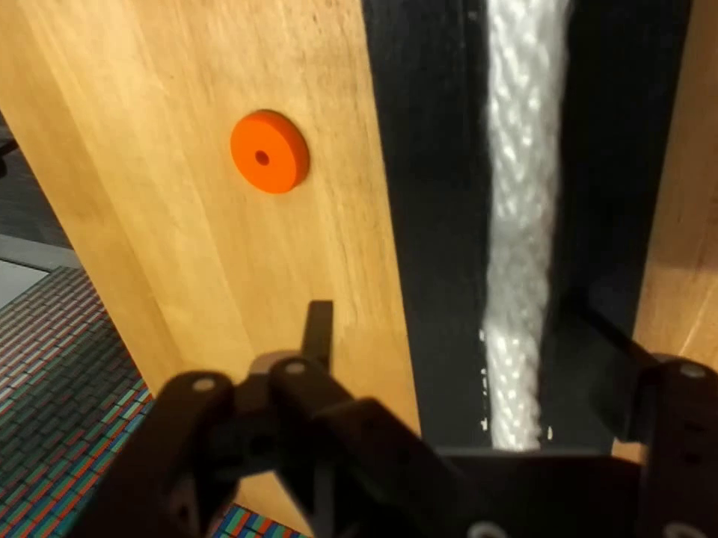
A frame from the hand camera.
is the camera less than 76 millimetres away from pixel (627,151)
No
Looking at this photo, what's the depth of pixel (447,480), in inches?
3.1 inches
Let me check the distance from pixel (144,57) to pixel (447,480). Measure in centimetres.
25.0 centimetres
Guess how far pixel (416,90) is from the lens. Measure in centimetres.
14.4 centimetres
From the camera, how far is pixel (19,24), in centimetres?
28.4 centimetres
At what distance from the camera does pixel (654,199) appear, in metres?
0.143 metres
